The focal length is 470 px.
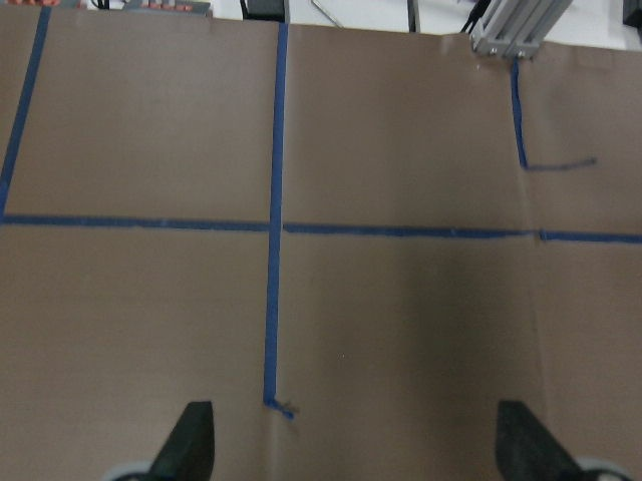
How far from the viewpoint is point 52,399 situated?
36.3 centimetres

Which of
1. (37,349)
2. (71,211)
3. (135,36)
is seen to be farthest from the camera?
(135,36)

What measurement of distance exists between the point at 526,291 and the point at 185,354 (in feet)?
1.009

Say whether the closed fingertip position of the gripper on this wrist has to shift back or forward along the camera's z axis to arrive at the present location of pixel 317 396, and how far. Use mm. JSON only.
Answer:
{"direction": "forward", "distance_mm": 223}

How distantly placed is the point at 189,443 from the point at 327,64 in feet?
1.416

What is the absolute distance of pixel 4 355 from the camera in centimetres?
36.9

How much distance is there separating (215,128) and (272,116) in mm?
56

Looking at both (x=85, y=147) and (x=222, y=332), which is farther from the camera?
(x=85, y=147)

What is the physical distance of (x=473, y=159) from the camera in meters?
0.464

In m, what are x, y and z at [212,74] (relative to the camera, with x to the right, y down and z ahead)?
(-0.111, -0.167, 0.463)

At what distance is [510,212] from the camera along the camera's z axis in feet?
1.479

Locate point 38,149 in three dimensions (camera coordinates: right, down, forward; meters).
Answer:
(-0.259, -0.084, 0.422)

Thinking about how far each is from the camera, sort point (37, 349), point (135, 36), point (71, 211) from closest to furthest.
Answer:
point (37, 349)
point (71, 211)
point (135, 36)

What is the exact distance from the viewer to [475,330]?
41.3 cm

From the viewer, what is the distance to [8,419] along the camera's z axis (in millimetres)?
356

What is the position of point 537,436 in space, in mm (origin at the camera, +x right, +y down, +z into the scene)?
(56, 51, 121)

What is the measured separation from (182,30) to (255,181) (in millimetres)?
184

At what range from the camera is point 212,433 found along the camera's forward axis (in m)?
0.144

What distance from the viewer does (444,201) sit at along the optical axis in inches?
17.61

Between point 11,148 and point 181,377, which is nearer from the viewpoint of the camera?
point 181,377

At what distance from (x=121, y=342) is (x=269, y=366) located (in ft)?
0.400

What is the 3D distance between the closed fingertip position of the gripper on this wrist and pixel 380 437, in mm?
244

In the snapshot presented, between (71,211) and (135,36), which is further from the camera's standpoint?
(135,36)

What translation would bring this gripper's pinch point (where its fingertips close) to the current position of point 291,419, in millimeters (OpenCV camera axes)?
(-38, 86, 216)

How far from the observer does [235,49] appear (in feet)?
1.555

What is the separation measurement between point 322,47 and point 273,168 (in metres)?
0.148

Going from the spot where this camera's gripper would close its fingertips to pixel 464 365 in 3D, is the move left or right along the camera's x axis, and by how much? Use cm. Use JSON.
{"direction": "right", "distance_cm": 11.0}
